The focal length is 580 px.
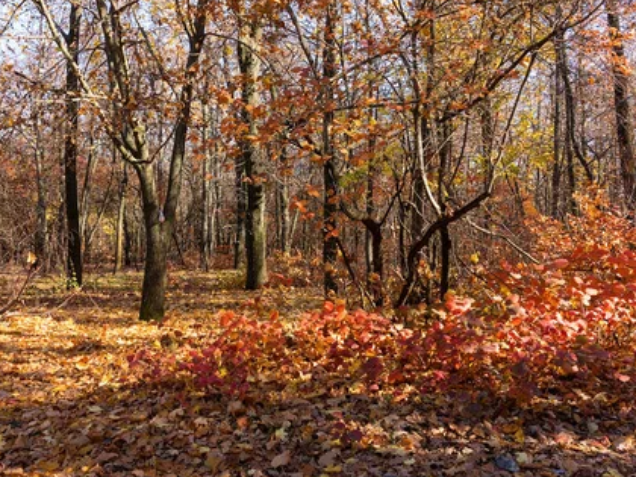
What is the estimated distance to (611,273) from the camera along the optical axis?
20.5 feet

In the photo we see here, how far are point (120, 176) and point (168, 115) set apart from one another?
1608 cm

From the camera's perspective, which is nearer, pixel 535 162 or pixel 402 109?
pixel 402 109

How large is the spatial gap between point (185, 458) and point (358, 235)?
10500mm

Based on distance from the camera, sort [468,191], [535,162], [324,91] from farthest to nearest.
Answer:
[535,162]
[468,191]
[324,91]

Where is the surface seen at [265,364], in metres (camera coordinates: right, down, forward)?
(-0.54, 1.27, 5.98)

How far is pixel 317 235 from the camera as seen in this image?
17.4 meters

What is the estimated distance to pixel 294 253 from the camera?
18.1m

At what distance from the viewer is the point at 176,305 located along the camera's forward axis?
36.3 feet

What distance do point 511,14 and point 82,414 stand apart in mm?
7148

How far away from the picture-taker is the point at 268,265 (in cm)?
1616

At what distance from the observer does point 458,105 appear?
6.51 metres

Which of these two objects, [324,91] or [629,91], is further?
[629,91]

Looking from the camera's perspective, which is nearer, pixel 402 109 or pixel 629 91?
pixel 402 109

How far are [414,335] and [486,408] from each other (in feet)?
2.85

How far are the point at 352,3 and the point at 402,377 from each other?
5789 millimetres

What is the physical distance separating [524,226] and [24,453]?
979 centimetres

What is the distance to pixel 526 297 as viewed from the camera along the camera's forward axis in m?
5.41

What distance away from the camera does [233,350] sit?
5736 millimetres

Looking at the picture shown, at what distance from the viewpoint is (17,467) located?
4.38m

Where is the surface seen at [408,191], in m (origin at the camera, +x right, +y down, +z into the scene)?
(1.51, -0.81, 10.06)

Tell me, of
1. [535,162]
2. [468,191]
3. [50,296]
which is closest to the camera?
[50,296]

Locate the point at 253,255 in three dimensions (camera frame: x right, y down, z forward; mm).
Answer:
(-1439, 362, 12884)
